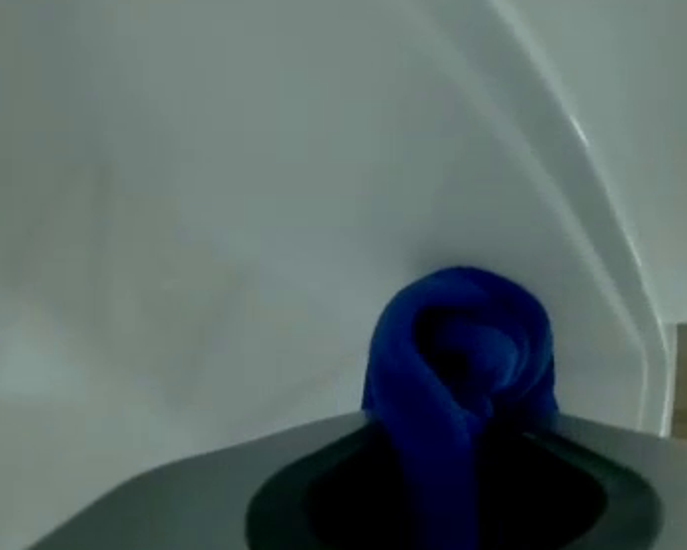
Q: distance camera point (221, 495)
A: 57 mm
Q: I'd like the distance from the camera to point (296, 487).
A: 60 mm
Q: Is distance camera to point (390, 412) smaller than 200 mm?
A: Yes
Q: the depth at point (666, 451)?
A: 38 mm
Q: distance from camera to point (467, 475)?
A: 74 mm
Q: What's the distance from my viewpoint to point (654, 449)?
A: 41 mm
Q: What depth does the camera see point (592, 461) at?
A: 47 mm
